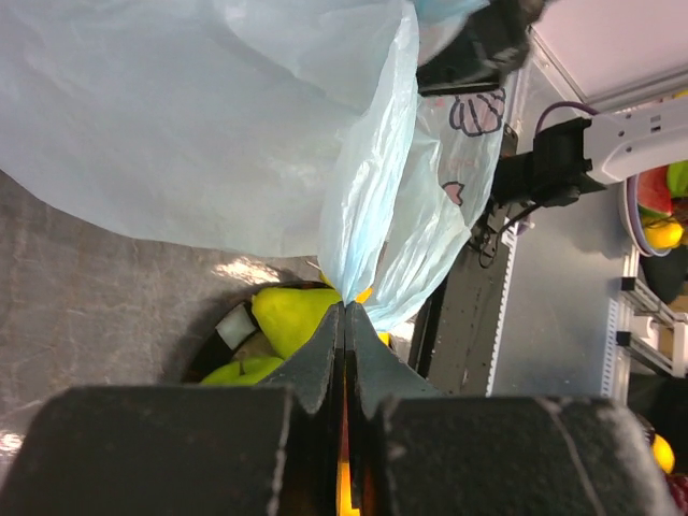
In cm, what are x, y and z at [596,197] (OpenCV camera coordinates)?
(46.5, -11.8, 79.0)

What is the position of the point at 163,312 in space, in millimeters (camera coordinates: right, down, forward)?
(-139, 39, 313)

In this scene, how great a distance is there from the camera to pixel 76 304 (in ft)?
0.917

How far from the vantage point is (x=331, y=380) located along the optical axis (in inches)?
3.40

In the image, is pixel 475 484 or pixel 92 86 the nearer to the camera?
pixel 475 484

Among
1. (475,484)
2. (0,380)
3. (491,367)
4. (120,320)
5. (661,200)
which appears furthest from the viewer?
(661,200)

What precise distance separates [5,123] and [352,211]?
0.809 ft

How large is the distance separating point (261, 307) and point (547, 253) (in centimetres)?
51.9

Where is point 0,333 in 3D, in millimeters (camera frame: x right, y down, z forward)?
(-214, 45, 255)

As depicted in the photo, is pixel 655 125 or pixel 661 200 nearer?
pixel 655 125

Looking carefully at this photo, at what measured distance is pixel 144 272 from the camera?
30.7 centimetres

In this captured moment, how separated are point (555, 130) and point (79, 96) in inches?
17.95

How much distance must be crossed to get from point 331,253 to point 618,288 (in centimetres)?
87.6

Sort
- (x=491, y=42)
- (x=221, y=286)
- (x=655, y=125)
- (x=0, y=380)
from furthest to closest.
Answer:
1. (x=655, y=125)
2. (x=221, y=286)
3. (x=0, y=380)
4. (x=491, y=42)

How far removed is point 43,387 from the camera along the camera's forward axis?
0.266 m

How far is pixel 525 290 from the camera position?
2.032 ft

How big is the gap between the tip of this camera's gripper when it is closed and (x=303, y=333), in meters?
0.171

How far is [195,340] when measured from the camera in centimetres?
32.6

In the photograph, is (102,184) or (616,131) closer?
(102,184)

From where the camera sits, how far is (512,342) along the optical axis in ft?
1.931

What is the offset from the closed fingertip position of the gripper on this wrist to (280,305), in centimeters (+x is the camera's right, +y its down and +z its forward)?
(-5.1, 1.6, 16.9)

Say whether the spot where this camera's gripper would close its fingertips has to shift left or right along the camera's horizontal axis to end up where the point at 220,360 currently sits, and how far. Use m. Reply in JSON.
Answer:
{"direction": "left", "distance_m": 0.096}

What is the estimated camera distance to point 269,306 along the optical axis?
317 mm

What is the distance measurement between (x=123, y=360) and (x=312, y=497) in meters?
0.287

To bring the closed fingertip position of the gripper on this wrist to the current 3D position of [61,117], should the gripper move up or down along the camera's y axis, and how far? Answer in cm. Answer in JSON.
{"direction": "up", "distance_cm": 10.7}

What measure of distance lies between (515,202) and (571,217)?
0.796 feet

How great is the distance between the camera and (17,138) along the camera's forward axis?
0.256m
